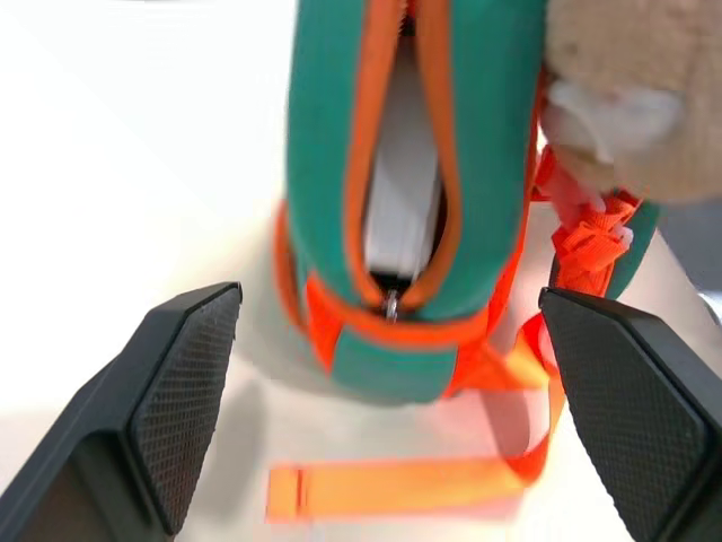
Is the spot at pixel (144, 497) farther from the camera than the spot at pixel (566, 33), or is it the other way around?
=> The spot at pixel (566, 33) is further.
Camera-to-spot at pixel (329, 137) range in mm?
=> It's roughly 86 mm from the lens.
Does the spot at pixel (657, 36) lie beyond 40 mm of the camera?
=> yes
